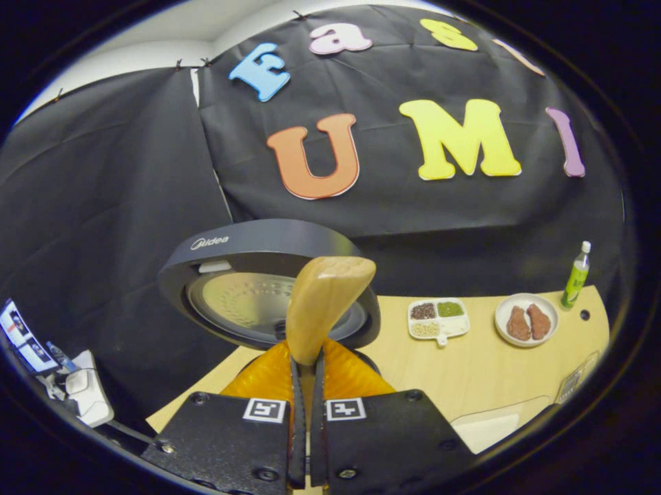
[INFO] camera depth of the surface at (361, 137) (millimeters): 617
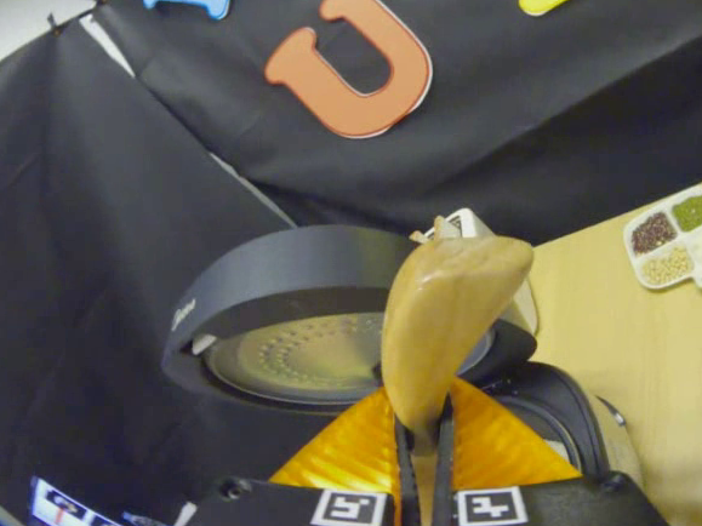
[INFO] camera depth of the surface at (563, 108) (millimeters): 530
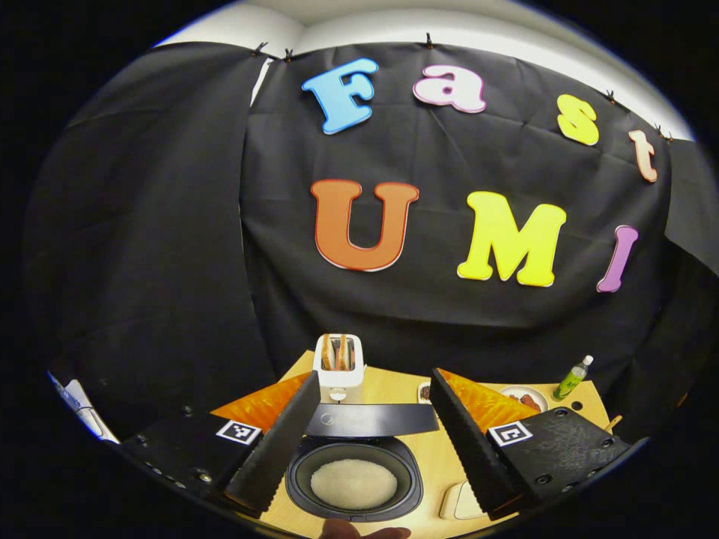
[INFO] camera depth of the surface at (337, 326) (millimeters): 770
